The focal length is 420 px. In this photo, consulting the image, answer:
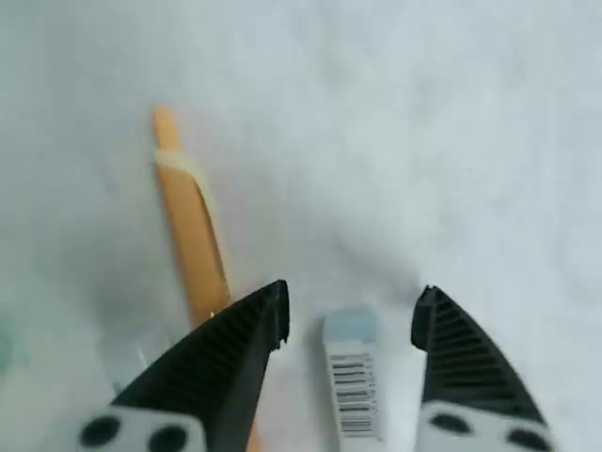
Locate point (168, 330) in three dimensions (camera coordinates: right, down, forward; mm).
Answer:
(-47, 34, 141)

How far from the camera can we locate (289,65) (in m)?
0.114

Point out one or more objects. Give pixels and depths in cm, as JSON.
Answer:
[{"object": "pen", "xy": [193, 235], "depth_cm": 13.0}, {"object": "white barcoded tube", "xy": [350, 376], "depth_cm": 14.0}]

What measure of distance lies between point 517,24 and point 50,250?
15.0 centimetres

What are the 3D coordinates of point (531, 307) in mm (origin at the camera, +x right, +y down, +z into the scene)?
(68, 25, 132)

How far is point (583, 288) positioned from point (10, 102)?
0.581ft

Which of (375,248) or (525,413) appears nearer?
(525,413)

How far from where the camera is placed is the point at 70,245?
0.439 feet

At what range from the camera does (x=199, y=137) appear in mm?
123

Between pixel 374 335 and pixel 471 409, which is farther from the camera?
pixel 374 335

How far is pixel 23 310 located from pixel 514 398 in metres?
0.146

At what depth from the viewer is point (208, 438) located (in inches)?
3.00

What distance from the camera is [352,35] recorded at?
0.112 m

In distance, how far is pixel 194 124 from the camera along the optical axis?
0.400 feet

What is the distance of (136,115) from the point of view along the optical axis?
0.401ft

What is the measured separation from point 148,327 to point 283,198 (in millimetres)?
64

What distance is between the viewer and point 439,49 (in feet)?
0.369
